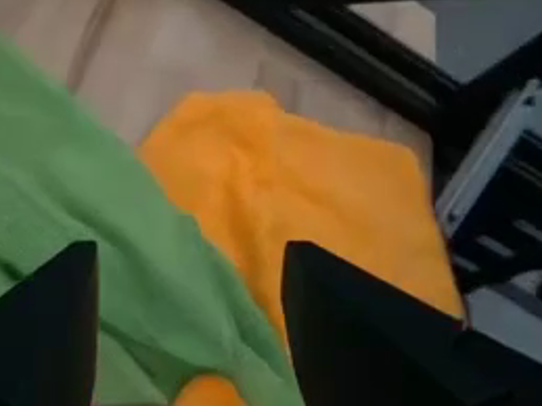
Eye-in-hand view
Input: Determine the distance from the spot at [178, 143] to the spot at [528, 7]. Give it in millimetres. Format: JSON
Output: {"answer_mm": 2915}
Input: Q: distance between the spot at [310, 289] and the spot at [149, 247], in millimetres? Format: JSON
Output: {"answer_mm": 334}
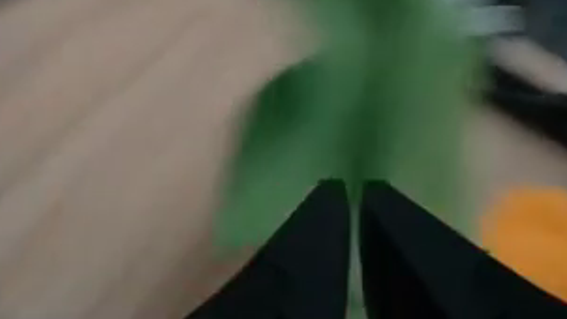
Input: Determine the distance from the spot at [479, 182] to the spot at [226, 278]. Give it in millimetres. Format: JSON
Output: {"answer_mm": 280}
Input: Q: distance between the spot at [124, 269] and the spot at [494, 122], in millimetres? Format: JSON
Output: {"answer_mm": 428}
